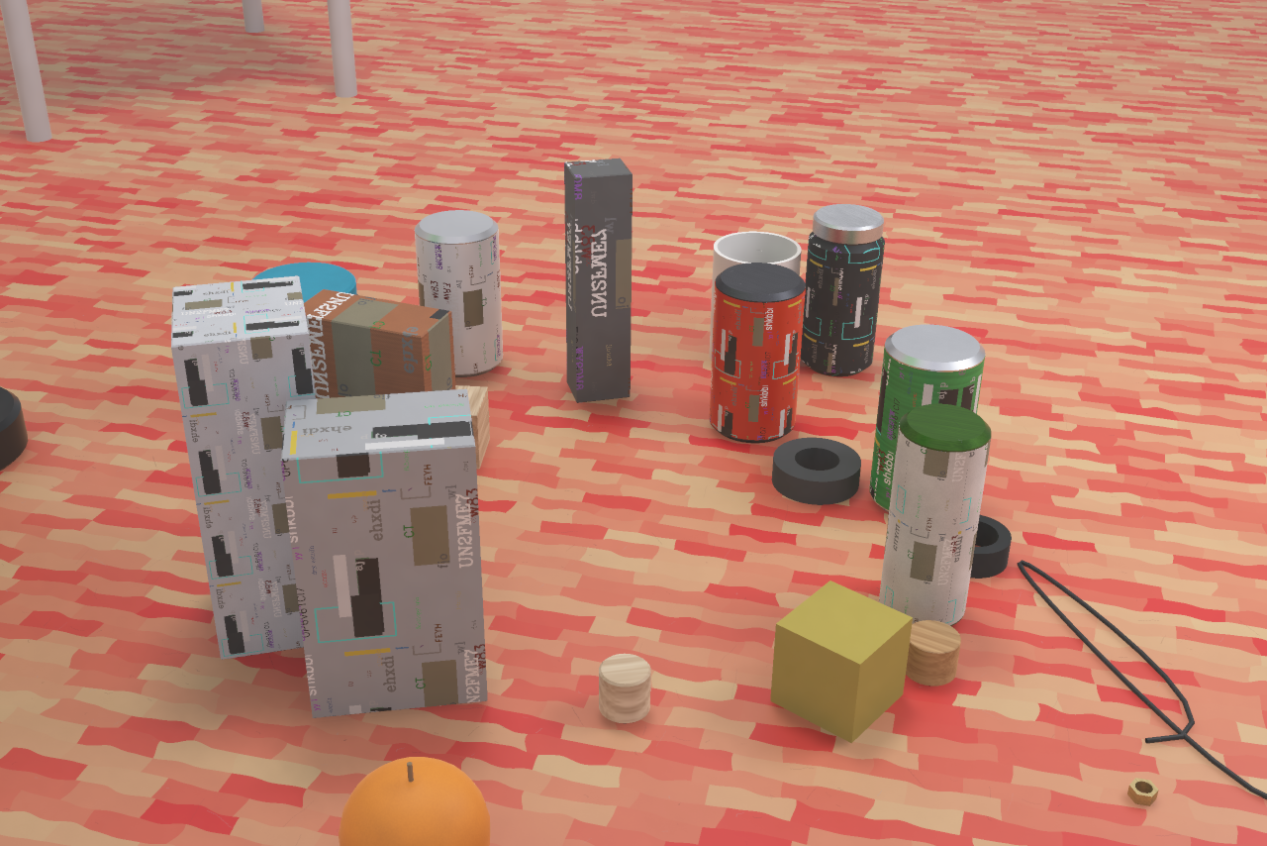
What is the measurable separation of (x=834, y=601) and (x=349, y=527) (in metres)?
0.27

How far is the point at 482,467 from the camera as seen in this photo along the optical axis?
105.3cm

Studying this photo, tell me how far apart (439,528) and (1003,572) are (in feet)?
1.28

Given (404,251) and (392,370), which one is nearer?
(392,370)

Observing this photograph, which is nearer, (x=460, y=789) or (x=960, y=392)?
(x=460, y=789)

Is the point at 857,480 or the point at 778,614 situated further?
the point at 857,480

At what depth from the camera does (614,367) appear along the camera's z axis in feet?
3.71

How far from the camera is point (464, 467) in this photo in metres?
0.75

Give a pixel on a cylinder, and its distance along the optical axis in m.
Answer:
(932, 653), 0.829 m

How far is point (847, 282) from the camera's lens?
113.8cm

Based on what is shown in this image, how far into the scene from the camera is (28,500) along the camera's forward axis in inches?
39.59

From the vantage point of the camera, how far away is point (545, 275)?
136.1 cm

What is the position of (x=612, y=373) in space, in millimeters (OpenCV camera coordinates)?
(-17, -38, 1135)

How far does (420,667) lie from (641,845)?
164mm

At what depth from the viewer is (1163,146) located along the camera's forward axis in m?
1.72

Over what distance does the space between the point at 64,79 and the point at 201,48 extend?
21.7 cm

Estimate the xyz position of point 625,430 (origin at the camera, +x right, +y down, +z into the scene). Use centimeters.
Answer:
(-0.6, 0.6, 110.3)

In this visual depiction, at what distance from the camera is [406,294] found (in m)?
1.32
